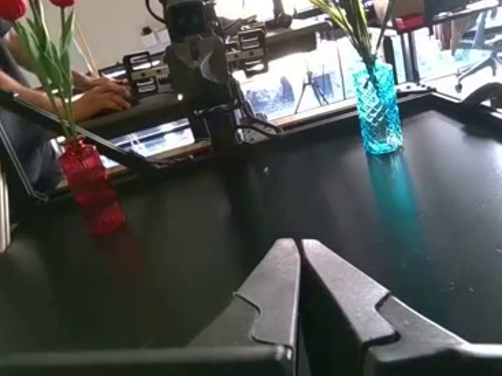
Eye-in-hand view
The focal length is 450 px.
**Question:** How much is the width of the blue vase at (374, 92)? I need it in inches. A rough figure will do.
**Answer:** Around 2 in across.

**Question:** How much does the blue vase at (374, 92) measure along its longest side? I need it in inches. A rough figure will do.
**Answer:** That's around 4 in.

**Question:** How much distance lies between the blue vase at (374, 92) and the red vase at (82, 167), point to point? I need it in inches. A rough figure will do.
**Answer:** About 16 in apart.

